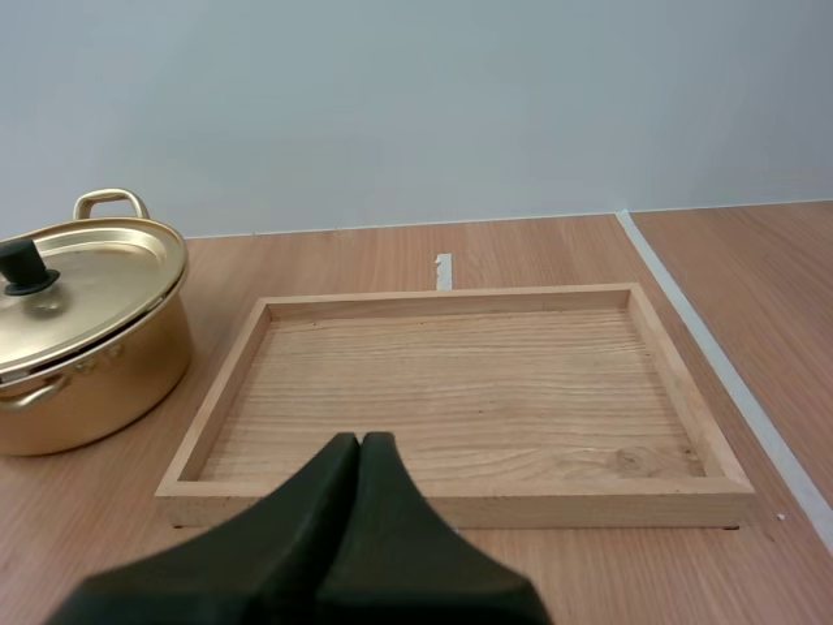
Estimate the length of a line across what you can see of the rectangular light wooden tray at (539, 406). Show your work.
Physical span: about 26.0 cm
Edges: (202, 405), (706, 405)
Span in pixels = 706 - 202 = 504 px
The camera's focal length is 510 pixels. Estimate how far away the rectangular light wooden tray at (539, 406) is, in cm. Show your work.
Distance from the camera = focal length * physical span / span in pixels = 510 * 26.0 / 504 = 26.3 cm
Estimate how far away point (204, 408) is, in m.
0.272
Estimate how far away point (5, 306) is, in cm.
27.3
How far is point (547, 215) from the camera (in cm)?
47.0
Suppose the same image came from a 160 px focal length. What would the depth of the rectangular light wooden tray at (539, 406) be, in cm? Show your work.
Distance from the camera = focal length * physical span / span in pixels = 160 * 26.0 / 504 = 8.3 cm
